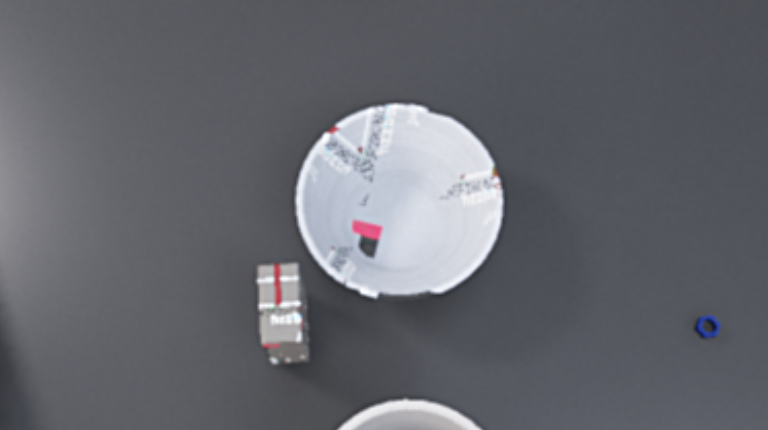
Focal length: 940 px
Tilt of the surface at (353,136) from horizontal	61°
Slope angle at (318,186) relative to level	62°
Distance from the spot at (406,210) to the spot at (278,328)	10 centimetres
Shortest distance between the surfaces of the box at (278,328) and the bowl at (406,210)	1 centimetre
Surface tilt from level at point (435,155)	61°
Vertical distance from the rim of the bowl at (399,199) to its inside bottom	4 centimetres
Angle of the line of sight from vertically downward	18°
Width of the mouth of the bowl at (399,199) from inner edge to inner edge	9 centimetres
